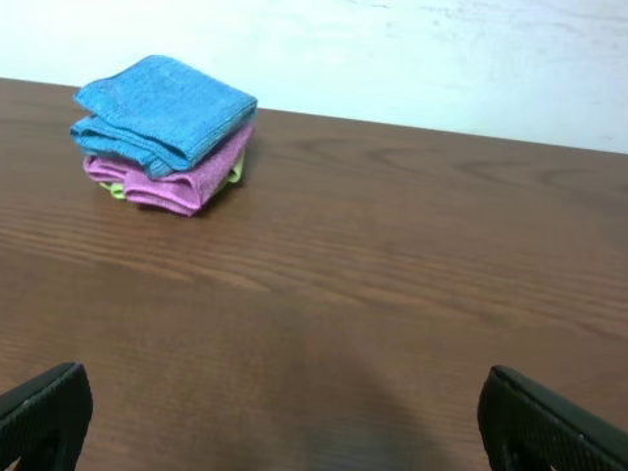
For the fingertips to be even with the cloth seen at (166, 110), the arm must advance 31.8 cm.
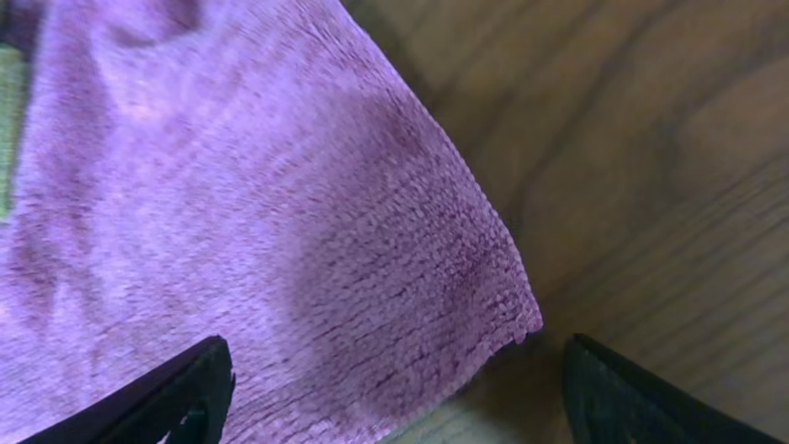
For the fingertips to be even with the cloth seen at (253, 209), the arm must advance 4.7 cm.
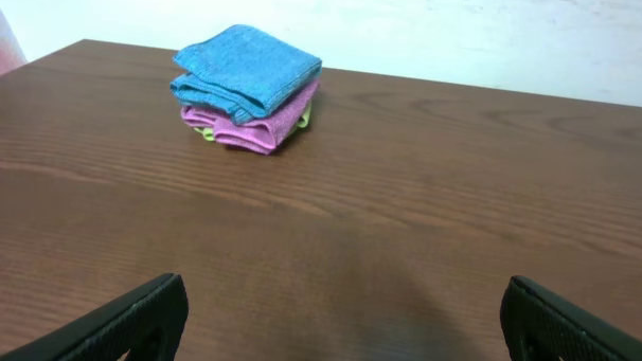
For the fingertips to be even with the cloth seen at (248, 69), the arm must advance 31.8 cm.
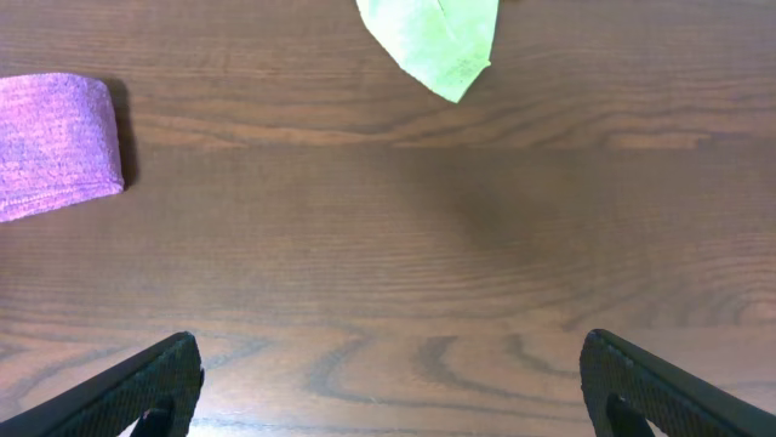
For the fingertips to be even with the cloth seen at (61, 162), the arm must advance 23.4 cm.
